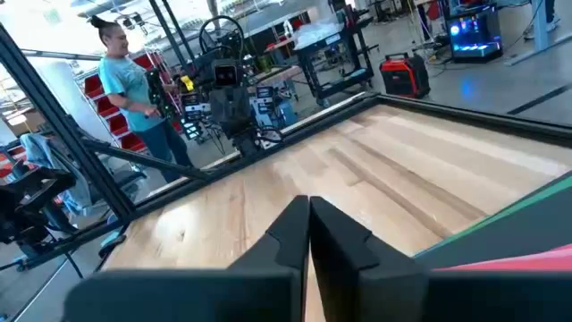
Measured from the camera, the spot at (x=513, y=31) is 3.35 m away.
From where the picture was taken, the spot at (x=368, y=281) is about 0.05 m away.
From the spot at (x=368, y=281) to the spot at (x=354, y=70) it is 3.56 m.
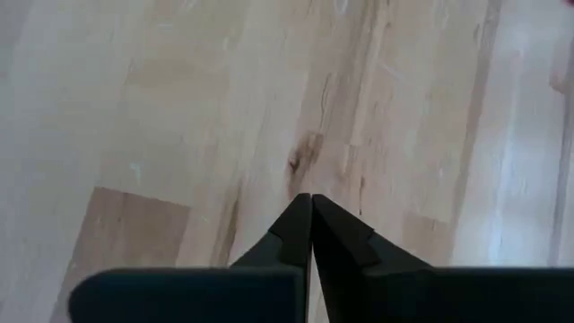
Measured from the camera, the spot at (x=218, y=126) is 0.15 m away.
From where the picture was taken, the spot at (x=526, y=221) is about 0.24 m away.
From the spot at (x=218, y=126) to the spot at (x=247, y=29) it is 0.06 m.
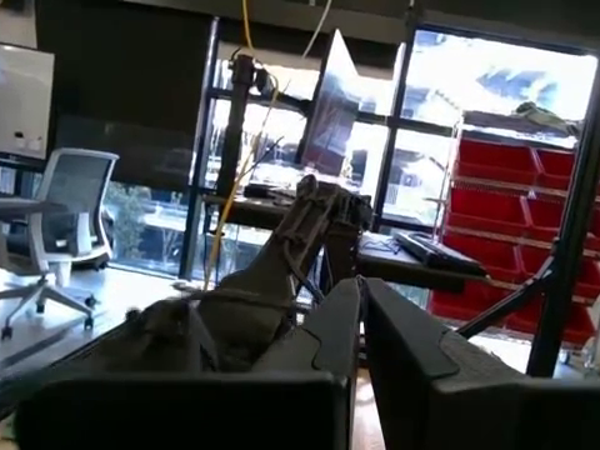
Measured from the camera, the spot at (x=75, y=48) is 3.36 m away.
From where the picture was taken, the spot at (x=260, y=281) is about 0.34 m away.
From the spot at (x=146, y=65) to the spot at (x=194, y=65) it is 0.39 m.
